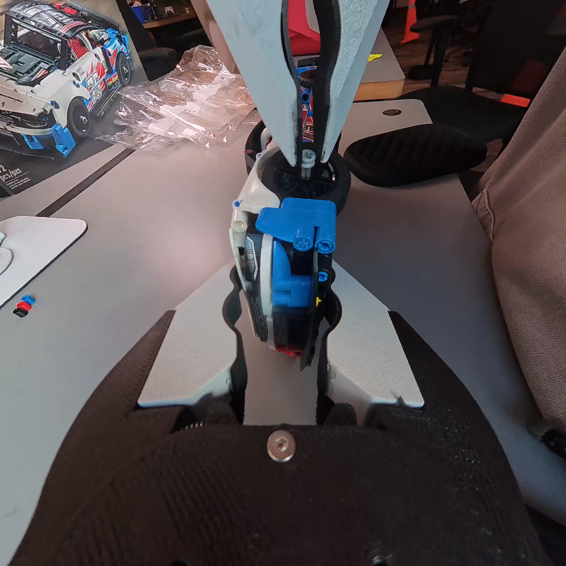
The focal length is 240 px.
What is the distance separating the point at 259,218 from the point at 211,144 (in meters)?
0.471

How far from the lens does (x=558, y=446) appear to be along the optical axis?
0.401 ft

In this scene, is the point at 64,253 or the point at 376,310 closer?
the point at 376,310

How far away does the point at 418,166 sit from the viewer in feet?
1.003

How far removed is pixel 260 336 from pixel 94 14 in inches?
27.58

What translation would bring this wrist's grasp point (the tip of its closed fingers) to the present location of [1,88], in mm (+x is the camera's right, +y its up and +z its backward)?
(-444, 292, -222)

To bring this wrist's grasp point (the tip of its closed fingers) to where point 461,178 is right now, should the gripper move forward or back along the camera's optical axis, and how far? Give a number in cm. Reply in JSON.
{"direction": "forward", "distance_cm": 17.6}

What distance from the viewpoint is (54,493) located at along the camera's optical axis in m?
0.046

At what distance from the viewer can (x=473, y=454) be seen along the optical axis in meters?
0.052

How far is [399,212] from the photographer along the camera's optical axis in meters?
0.280

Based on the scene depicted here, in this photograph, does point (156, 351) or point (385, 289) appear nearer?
point (156, 351)

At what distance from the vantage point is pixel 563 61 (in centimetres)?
17.4

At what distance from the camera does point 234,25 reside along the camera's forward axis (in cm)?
7.0

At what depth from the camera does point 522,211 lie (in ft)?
0.639

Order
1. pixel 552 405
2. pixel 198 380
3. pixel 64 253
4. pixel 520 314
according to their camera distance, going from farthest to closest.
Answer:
pixel 64 253
pixel 520 314
pixel 552 405
pixel 198 380

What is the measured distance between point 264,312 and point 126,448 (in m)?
0.071

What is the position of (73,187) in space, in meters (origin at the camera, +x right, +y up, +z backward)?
(-0.371, 0.169, -0.421)

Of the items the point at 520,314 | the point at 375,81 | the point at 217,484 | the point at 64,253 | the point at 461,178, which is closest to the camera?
the point at 217,484

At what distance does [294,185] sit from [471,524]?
0.115 m

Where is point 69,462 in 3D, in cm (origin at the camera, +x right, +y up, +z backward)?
(-4.5, -3.8, -5.0)

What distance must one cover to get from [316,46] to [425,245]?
0.875 m

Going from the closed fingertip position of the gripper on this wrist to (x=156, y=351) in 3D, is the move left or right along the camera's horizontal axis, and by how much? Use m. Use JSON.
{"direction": "left", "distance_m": 0.040}

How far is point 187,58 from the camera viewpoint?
0.555 m

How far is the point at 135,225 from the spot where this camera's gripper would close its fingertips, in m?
0.273

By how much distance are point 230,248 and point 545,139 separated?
28.9cm

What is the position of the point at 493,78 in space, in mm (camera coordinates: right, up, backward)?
(966, 938, -1088)
